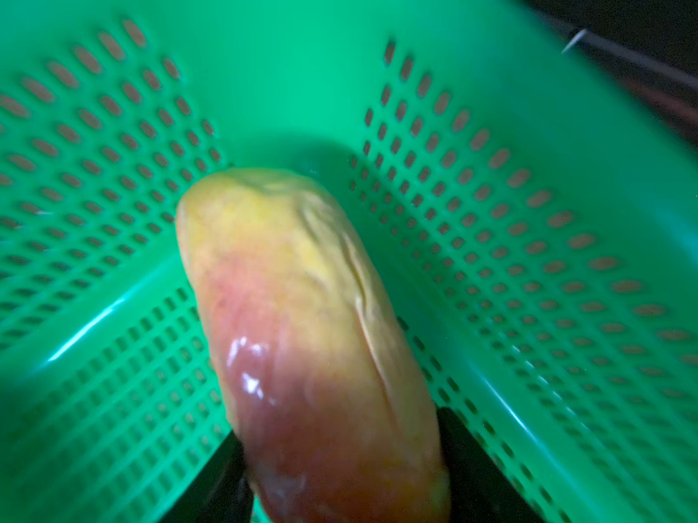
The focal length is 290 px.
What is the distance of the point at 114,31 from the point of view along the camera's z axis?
0.077 meters

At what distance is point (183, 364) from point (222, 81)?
0.360 ft

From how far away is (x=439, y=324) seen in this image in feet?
0.460

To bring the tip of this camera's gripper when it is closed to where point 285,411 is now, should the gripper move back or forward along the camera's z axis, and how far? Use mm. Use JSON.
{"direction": "back", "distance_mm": 28}

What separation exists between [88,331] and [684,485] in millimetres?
233

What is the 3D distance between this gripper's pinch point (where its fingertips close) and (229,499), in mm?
36

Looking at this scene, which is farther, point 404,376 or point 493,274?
point 493,274

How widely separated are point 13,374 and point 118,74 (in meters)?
0.122

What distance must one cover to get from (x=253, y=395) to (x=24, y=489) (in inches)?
4.99

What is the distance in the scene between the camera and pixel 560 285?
9.7 centimetres

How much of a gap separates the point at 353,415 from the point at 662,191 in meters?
0.081

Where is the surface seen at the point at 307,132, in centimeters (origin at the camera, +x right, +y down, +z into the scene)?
(-1.7, -5.0, 12.1)

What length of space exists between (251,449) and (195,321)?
8.1 centimetres

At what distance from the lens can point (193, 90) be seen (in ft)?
0.323

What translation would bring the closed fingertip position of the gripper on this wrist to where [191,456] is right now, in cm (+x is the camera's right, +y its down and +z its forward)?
(-6.4, 2.7, 2.6)

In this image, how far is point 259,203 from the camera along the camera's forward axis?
3.25 inches

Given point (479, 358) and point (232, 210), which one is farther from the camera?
point (479, 358)

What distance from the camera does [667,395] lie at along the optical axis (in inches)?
3.64

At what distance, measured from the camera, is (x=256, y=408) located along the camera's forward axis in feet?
0.228

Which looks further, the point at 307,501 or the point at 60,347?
the point at 60,347

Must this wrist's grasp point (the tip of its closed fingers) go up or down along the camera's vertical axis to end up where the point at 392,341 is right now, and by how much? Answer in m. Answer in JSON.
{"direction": "up", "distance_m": 0.030}

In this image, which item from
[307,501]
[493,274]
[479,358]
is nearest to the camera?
[307,501]

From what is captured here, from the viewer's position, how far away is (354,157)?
4.71 inches

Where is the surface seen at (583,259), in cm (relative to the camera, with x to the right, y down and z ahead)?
(6.7, 0.0, 8.7)

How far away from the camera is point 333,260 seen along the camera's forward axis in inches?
3.11

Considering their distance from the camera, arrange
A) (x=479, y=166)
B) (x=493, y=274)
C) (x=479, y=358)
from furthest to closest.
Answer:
(x=479, y=358)
(x=493, y=274)
(x=479, y=166)

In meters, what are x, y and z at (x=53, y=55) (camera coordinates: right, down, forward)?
(-0.076, -0.049, 0.072)
